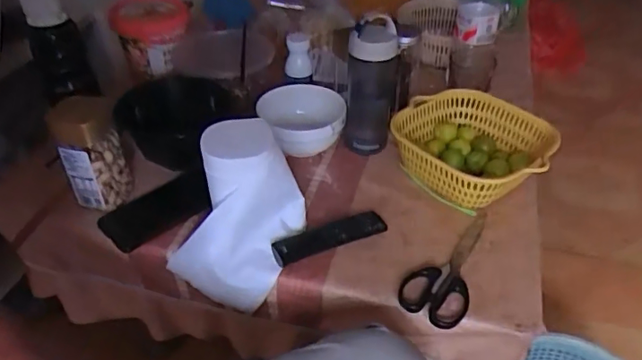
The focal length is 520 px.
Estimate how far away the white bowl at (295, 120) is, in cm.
81.1
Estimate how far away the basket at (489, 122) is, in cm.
74.4
